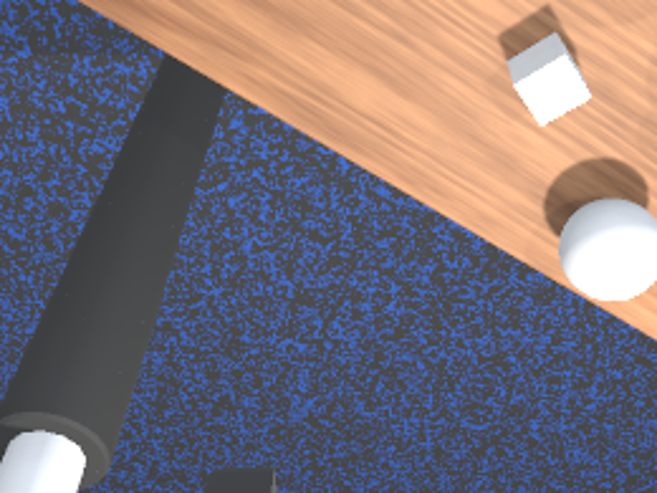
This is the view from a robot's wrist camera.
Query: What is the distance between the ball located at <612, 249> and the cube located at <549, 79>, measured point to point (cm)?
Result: around 10 cm
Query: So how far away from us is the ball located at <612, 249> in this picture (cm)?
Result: around 43 cm
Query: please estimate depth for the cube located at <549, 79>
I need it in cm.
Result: around 40 cm
